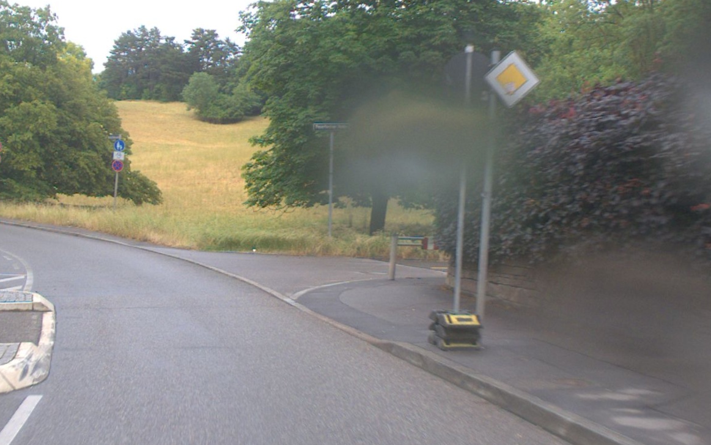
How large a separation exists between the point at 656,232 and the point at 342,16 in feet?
74.6

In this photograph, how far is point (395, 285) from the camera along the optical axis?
17958 mm

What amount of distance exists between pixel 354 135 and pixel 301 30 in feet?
12.8

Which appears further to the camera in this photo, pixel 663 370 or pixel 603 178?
pixel 603 178

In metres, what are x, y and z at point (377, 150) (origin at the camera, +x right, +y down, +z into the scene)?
(0.74, -2.35, 33.57)

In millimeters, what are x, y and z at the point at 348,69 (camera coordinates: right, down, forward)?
(-239, -4730, 31972)

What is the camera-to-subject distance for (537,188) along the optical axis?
13.7 m

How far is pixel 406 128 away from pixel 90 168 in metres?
29.5

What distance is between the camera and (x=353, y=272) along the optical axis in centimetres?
2201

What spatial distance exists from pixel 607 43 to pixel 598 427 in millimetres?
70282

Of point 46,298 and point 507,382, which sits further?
point 46,298

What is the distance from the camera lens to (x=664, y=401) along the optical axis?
7308 mm

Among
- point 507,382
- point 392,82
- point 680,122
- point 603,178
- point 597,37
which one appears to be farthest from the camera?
point 597,37

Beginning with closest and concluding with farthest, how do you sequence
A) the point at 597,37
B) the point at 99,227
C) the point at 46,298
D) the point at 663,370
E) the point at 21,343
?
the point at 663,370 → the point at 21,343 → the point at 46,298 → the point at 99,227 → the point at 597,37

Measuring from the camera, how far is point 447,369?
916cm

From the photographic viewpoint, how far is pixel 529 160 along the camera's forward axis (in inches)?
545

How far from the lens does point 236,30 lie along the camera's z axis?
3680 centimetres

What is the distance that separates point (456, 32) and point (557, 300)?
2705 centimetres

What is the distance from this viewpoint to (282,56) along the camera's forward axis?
1306 inches

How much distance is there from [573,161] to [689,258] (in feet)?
7.51

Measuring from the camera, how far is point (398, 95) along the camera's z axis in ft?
107

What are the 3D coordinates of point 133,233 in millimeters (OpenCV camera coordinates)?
(-7933, 365, 34995)

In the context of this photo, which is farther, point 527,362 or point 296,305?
point 296,305
